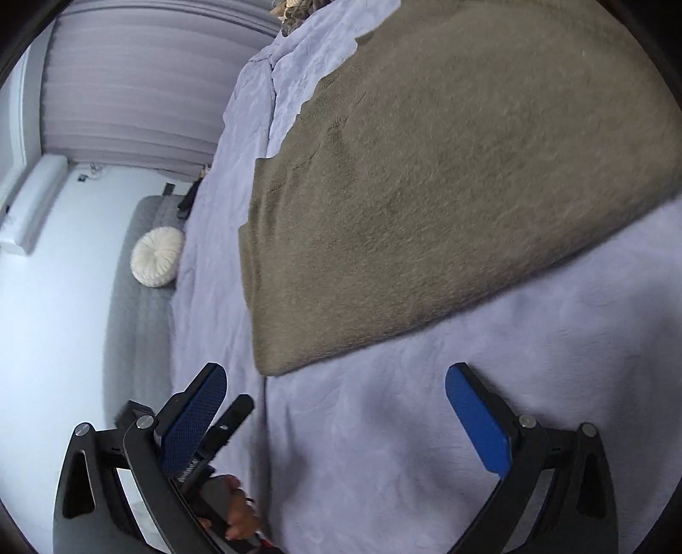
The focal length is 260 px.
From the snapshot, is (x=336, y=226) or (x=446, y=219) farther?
(x=336, y=226)

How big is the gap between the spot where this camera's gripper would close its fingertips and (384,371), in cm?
3.5

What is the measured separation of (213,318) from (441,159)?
19.48 inches

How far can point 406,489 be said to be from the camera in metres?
0.113

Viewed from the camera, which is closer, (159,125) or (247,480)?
(247,480)

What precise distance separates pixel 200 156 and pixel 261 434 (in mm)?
2246

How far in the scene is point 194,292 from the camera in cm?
71.0

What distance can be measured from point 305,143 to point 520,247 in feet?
0.829

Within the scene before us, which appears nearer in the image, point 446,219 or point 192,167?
point 446,219

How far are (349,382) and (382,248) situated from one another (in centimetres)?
9.1

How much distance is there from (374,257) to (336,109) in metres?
0.184

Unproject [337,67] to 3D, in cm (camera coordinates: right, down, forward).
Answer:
(0.4, -26.9, 23.0)

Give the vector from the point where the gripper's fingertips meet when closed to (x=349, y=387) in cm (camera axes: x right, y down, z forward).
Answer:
(0.9, 2.8, 4.1)

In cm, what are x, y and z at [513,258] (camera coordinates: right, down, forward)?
(7.3, -1.4, 8.8)

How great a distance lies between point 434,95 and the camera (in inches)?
4.93

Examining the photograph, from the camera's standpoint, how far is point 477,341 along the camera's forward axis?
10.2 cm

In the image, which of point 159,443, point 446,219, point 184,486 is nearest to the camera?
point 159,443

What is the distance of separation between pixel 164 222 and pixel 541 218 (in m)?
1.852

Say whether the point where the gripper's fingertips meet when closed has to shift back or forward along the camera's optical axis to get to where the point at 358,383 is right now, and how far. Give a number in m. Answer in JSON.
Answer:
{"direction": "forward", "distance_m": 0.035}

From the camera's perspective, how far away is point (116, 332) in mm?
1071

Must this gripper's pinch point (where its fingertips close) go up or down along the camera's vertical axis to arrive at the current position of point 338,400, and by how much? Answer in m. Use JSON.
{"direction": "down", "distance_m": 0.041}

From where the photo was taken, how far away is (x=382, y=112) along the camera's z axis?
6.51 inches

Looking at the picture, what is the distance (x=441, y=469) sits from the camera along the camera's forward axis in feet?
0.329

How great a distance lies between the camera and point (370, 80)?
180 mm

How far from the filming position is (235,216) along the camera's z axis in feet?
1.558

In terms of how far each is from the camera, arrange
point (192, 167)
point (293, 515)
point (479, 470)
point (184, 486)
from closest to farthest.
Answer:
point (479, 470)
point (184, 486)
point (293, 515)
point (192, 167)

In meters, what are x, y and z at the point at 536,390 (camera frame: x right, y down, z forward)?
(0.078, 0.038, 0.073)
